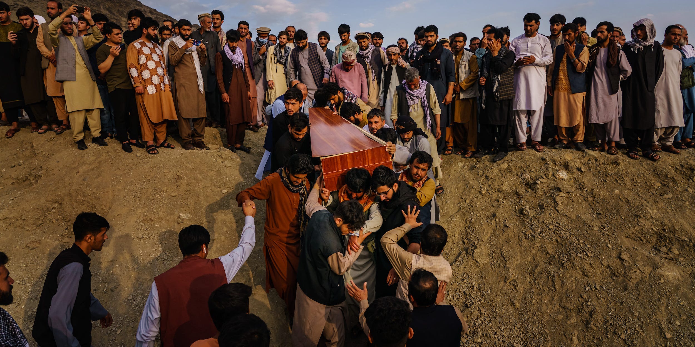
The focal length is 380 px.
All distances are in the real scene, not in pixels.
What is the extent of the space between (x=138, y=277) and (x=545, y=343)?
3.89m

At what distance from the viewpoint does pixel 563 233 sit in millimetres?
4207

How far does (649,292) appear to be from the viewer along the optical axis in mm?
3506

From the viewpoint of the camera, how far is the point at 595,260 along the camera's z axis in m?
3.88

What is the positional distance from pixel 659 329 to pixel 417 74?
3551mm

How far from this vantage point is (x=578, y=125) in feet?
17.2

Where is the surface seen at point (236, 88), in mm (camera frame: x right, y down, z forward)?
(-1722, -1323, 5926)

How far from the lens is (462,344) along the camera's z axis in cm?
367

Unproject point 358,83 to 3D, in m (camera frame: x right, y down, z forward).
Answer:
(0.17, -1.36, 5.78)

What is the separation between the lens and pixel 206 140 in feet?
21.0

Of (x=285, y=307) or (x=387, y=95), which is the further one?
(x=387, y=95)

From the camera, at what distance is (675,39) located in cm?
510

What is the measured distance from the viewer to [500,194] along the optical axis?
492cm

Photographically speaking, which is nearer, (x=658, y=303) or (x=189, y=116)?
(x=658, y=303)

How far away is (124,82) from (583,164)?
615 cm

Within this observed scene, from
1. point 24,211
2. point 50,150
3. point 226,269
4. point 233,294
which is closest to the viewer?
point 233,294

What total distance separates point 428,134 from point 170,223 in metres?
3.30

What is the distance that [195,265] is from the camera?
2.33 m

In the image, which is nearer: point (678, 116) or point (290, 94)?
point (290, 94)

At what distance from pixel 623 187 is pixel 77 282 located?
18.2 feet

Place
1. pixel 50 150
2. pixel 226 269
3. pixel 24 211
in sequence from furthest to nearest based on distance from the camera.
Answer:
1. pixel 50 150
2. pixel 24 211
3. pixel 226 269

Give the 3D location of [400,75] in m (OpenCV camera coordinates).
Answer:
(0.81, -1.49, 5.82)

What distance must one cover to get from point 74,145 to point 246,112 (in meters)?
2.31
